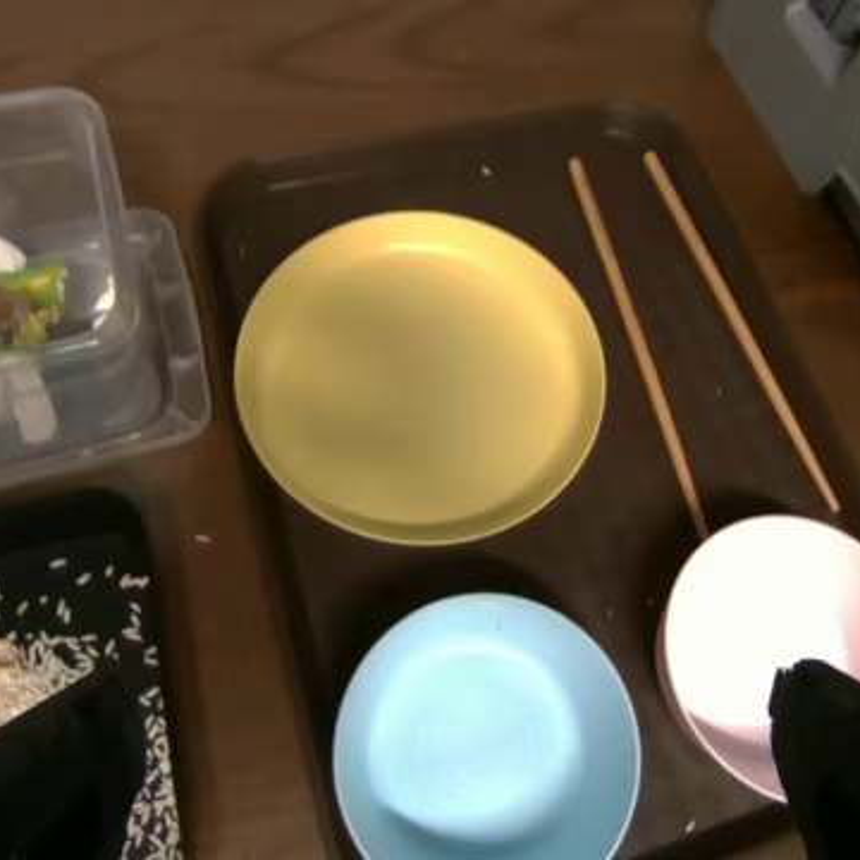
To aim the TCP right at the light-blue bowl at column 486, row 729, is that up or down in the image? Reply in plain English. The gripper should go down.
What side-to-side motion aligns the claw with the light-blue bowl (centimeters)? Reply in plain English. Something like 1.4 cm to the right.
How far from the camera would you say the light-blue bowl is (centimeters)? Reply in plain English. Its depth is about 33.4 cm.
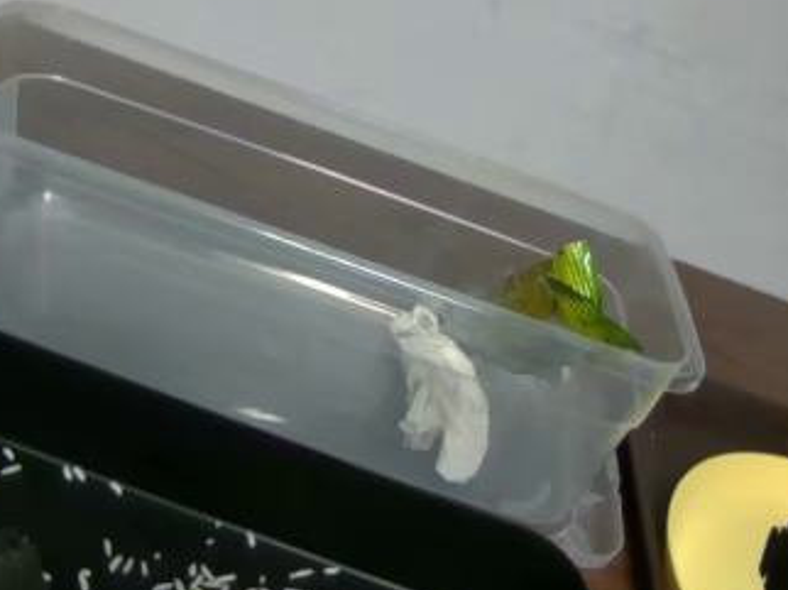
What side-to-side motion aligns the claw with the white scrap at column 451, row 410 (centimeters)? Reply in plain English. Something like 1.9 cm to the right.
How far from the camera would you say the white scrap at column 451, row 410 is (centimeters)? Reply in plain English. Its depth is about 29.8 cm.
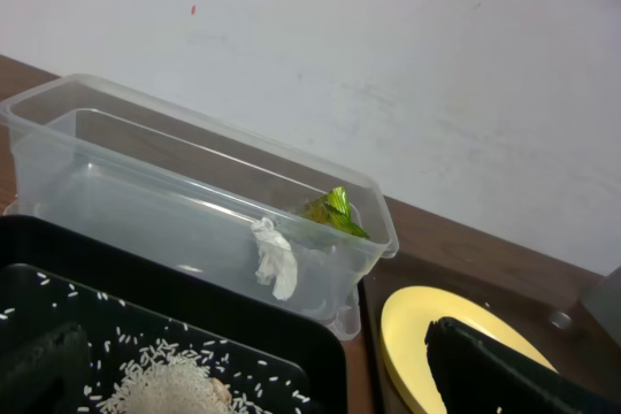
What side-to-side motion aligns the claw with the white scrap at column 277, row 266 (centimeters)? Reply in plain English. Something like 1.7 cm to the right.
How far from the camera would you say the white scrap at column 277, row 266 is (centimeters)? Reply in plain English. Its depth is about 29.8 cm.
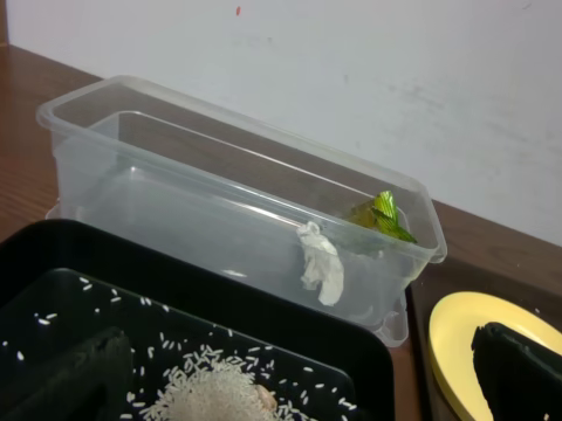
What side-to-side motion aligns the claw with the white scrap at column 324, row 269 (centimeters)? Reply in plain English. Something like 1.9 cm to the right.
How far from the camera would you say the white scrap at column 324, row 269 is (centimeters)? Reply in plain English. Its depth is about 29.6 cm.
